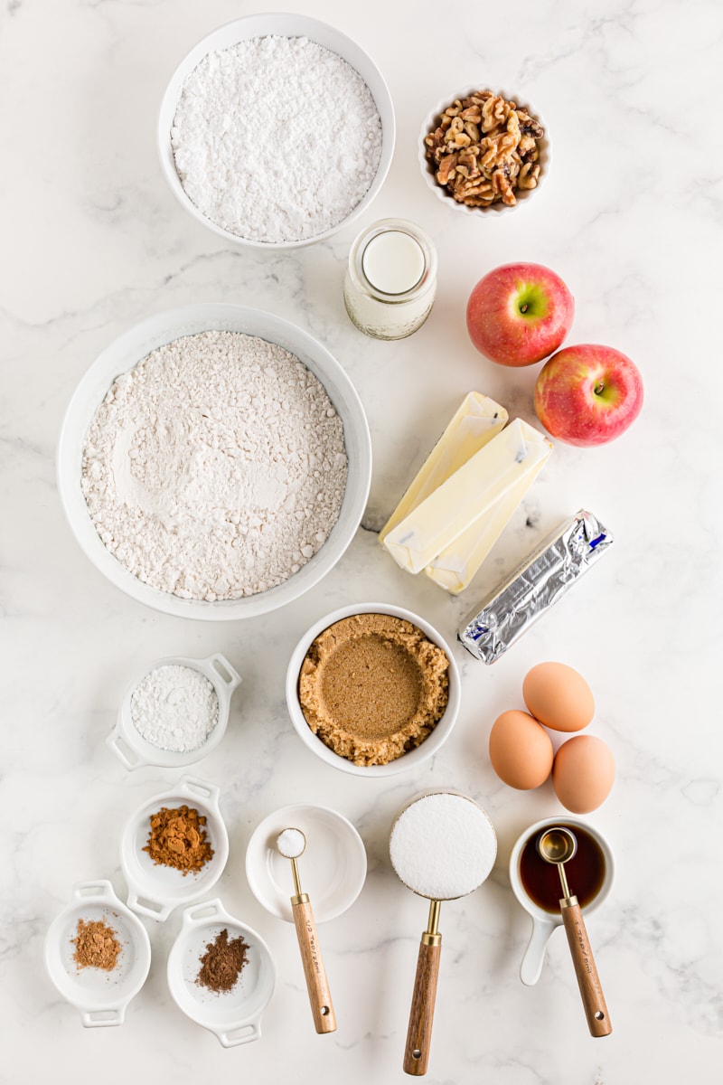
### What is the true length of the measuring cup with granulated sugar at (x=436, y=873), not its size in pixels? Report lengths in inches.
7.1 inches.

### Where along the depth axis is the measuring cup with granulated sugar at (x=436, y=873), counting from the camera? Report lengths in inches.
25.4 inches.

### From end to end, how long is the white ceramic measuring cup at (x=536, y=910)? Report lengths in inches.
4.4 inches.

